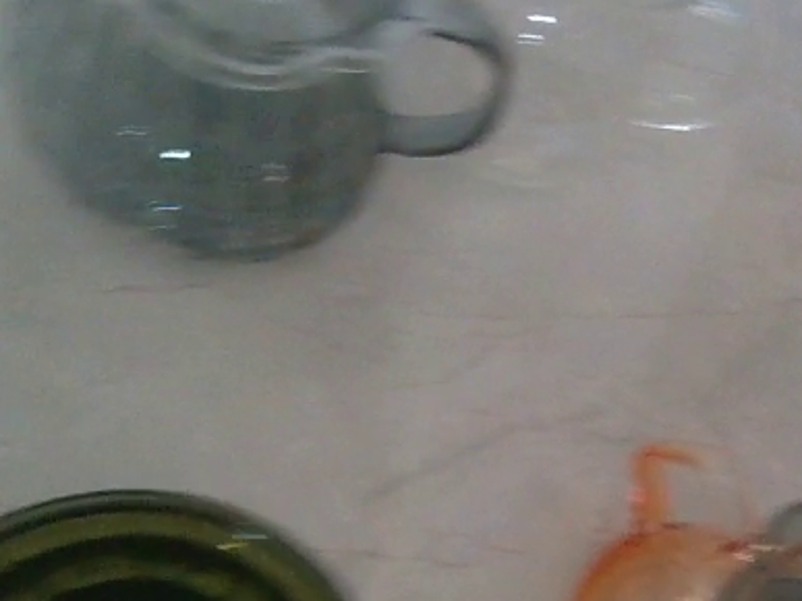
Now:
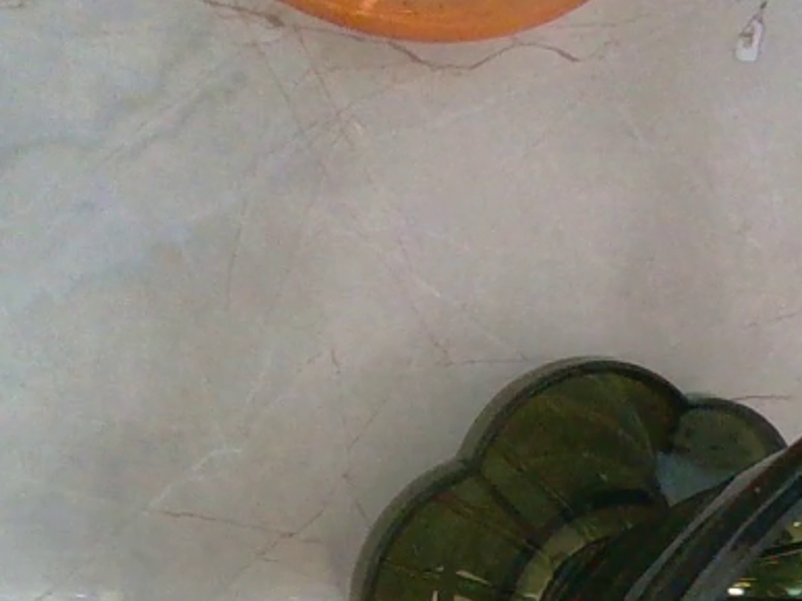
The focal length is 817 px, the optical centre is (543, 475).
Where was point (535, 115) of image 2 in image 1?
[500, 582]
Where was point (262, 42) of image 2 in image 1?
[371, 566]
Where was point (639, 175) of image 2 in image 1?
out of view
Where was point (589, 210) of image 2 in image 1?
out of view
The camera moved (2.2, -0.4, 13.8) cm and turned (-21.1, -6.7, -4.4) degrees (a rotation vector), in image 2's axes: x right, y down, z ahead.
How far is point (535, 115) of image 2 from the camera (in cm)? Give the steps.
In image 1: (500, 582)
Lens distortion: small
Corrected for the turn = (500, 582) rotated by (21.1, 6.7, 4.4) degrees = (600, 277)
Disparity in y = 277 - 115 = 162 px
Pixels from centre = 277 - 475 = -198 px
Depth = (focal length · move down - pixels from centre · move ahead) / disparity = (817 · (-0.4) - (-198) · 13.8) / 162 = (-326.8 - (-2732.4)) / 162 = 2405.6 / 162 = 14.8 cm
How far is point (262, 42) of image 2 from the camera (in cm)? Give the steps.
In image 1: (371, 566)
Lens distortion: small
Corrected for the turn = (371, 566) rotated by (21.1, 6.7, 4.4) degrees = (471, 251)
Disparity in x = 471 - 262 = 209 px
Pixels from centre = 471 - 543 = -72 px
Depth = (focal length · move right - pixels from centre · move ahead) / disparity = (817 · 2.2 - (-72) · 13.8) / 209 = (1797.4 - (-993.6)) / 209 = 2791 / 209 = 13.4 cm
